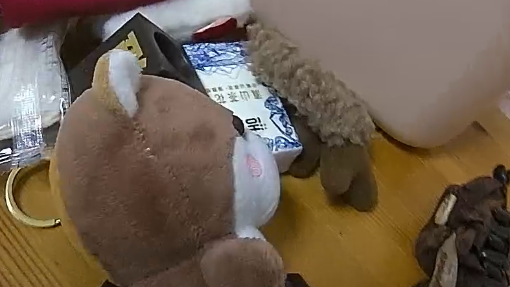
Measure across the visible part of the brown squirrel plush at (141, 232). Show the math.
Physical size ≈ 4.3 cm
Endpoints: (79, 236), (258, 225)
Apparent size = √((258 - 79)² + (236 - 225)²) = 179 px
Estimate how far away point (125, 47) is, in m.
0.182
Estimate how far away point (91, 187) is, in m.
0.109
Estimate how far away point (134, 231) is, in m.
0.109
